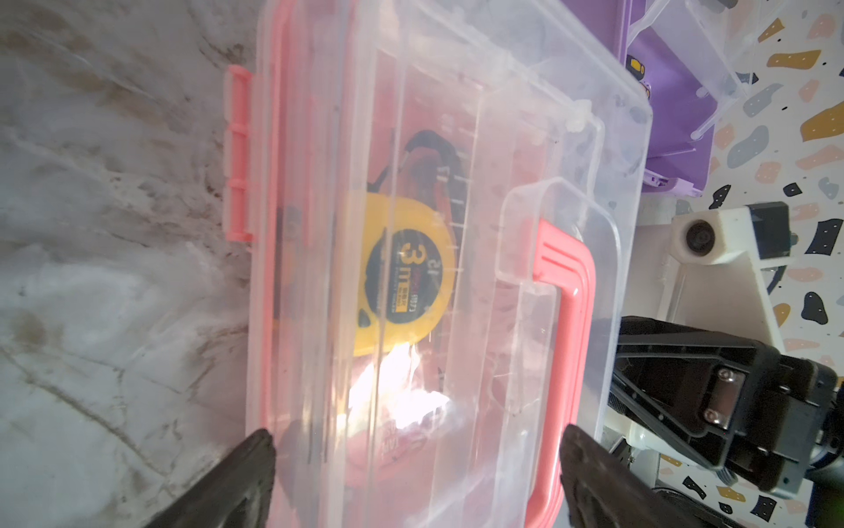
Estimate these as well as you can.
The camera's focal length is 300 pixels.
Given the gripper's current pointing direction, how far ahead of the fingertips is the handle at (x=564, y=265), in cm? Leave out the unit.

5.2

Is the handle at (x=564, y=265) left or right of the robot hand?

right

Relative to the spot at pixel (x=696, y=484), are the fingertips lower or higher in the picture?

higher

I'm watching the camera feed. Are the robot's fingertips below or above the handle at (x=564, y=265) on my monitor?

below

